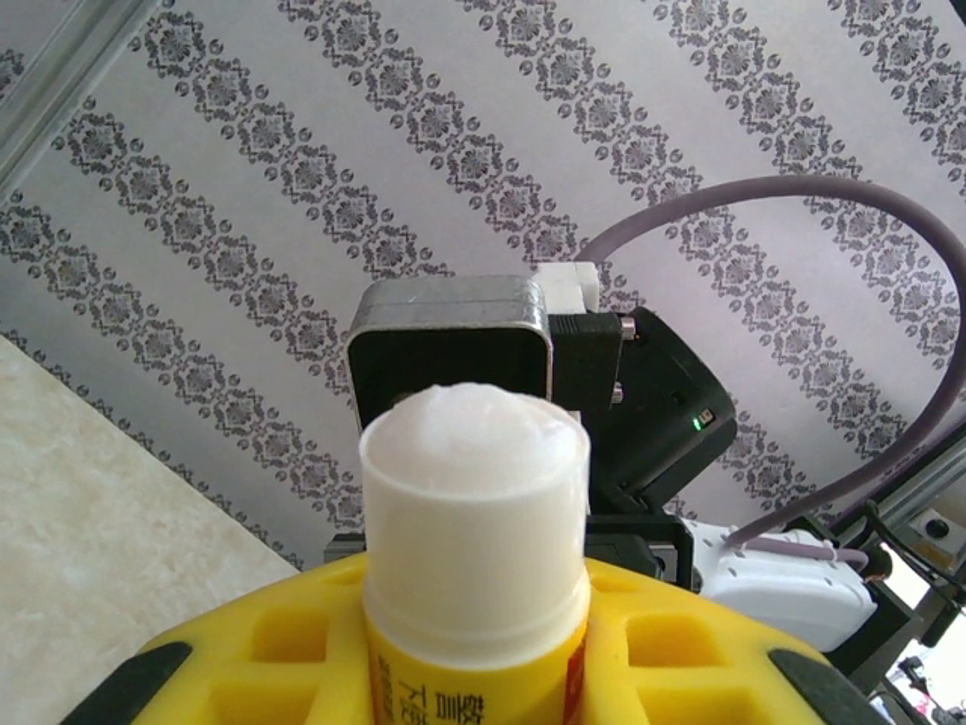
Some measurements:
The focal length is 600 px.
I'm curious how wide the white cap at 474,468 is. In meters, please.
0.023 m
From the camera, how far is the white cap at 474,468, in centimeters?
5.7 cm
